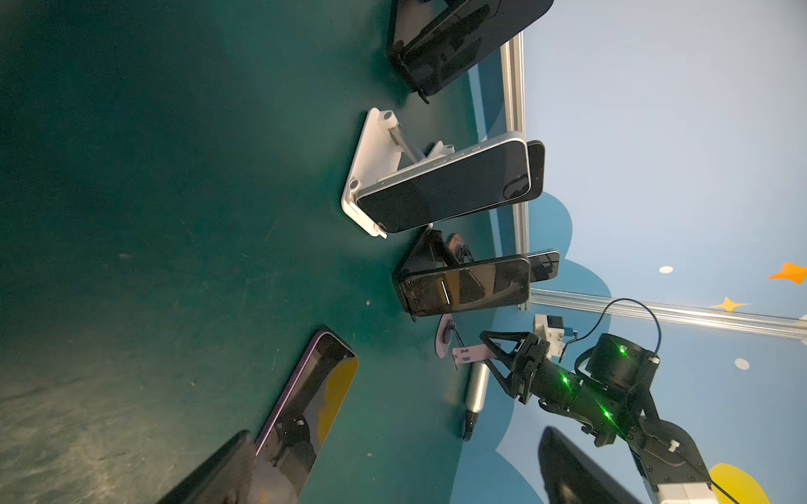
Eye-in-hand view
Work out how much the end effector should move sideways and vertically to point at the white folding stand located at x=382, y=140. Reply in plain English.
0.4 inches to the left and 3.0 inches up to line up with the white folding stand located at x=382, y=140.
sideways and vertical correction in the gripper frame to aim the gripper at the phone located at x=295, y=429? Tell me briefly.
You'd move 3.3 inches to the left and 5.0 inches down.
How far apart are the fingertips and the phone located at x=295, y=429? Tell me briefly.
roughly 7.2 inches
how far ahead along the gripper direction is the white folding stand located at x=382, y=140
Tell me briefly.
Roughly 10.1 inches ahead of the tips.
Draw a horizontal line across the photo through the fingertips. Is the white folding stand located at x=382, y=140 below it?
No.
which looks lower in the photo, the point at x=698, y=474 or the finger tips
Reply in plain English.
In the photo, the point at x=698, y=474 appears lower than the finger tips.
